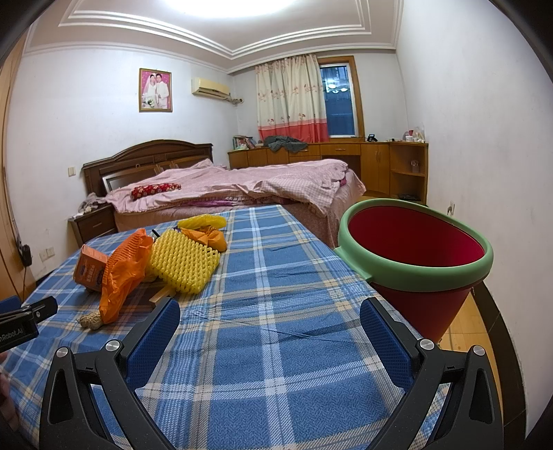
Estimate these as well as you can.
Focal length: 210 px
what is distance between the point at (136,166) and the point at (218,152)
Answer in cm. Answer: Approx. 166.5 cm
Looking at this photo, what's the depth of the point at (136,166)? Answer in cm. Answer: Approx. 205.0 cm
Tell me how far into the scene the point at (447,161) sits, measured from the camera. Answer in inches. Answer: Approx. 50.7 in
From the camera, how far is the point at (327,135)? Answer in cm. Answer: Approx. 328.2 cm
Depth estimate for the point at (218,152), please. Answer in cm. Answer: Approx. 348.7 cm
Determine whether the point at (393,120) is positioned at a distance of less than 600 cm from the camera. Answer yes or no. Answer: Yes
